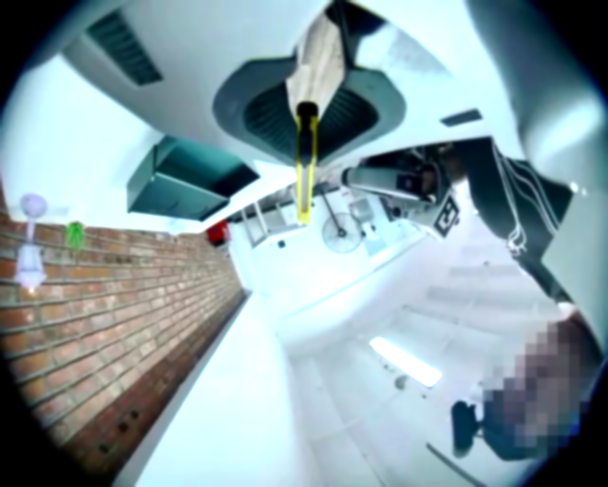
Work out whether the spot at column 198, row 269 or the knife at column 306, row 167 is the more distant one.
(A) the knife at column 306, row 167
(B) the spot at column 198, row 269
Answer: (B)
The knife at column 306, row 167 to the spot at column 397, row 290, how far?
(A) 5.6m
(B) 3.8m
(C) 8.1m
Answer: (B)
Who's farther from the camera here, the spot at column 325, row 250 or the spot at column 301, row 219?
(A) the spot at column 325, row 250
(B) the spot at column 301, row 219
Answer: (A)
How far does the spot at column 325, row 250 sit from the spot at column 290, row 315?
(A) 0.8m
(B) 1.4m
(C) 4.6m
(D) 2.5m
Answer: (B)
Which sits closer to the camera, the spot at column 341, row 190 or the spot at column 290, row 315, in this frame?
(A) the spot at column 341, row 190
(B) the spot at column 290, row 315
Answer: (B)
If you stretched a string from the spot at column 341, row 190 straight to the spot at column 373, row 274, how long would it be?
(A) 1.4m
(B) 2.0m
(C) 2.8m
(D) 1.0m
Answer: (B)
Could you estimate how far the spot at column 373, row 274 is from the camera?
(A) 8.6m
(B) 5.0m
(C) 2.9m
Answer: (C)
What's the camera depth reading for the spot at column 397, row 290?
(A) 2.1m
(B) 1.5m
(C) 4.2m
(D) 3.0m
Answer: (D)
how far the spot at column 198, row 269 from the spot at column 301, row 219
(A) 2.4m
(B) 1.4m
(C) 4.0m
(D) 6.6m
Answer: (B)
